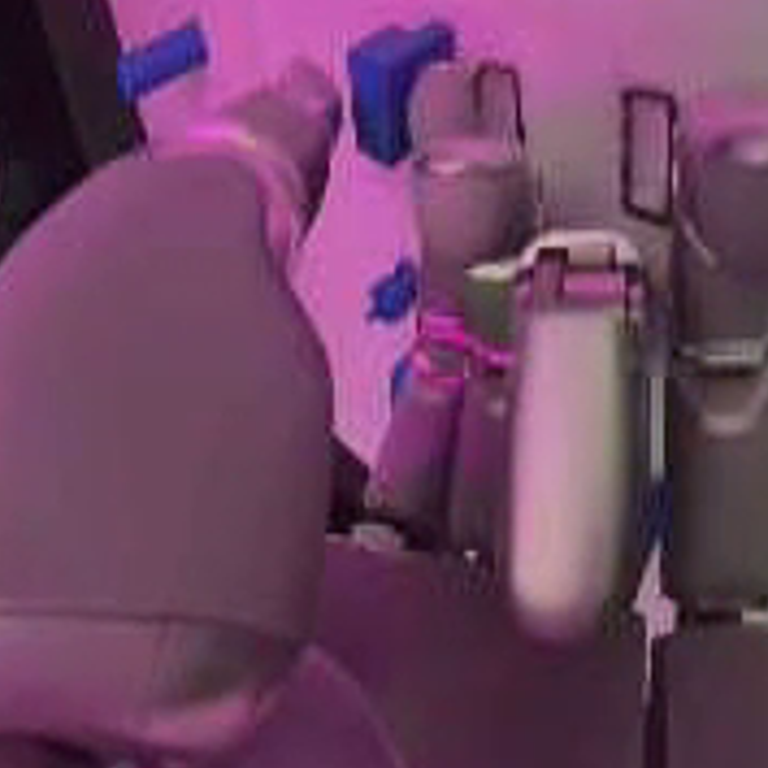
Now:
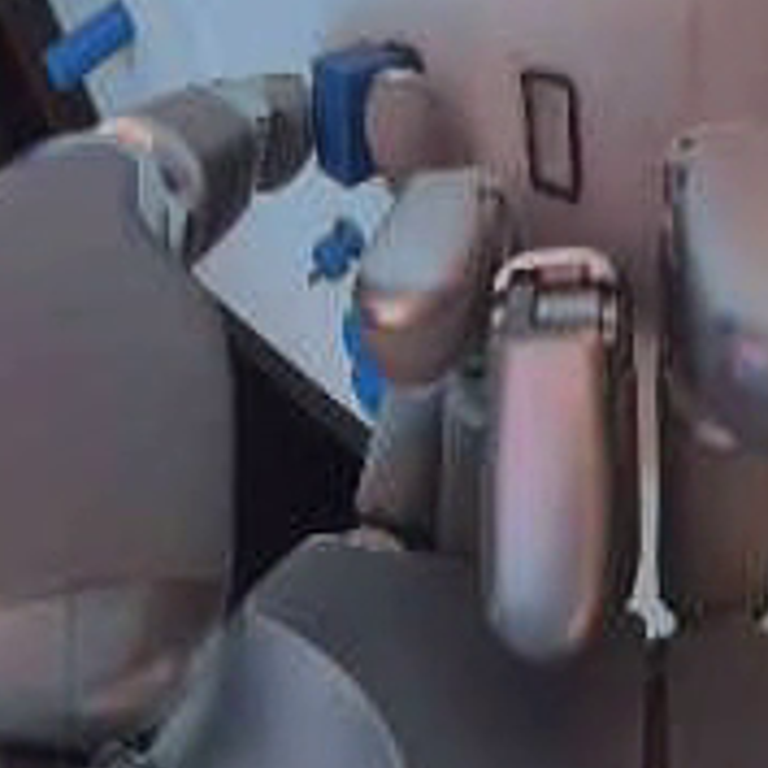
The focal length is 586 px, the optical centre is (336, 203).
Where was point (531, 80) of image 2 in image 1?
[632, 98]
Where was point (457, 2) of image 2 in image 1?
[561, 21]
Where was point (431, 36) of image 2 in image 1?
[532, 55]
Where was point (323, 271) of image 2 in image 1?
[380, 311]
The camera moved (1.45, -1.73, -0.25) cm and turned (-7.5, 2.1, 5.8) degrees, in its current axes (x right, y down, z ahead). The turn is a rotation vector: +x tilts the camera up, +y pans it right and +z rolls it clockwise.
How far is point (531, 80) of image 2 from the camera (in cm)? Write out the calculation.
In image 1: (632, 98)
Lens distortion: too large to triangulate
Depth ≈ 10.9 cm
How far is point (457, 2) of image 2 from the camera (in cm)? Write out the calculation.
In image 1: (561, 21)
Lens distortion: too large to triangulate
Depth ≈ 11.4 cm
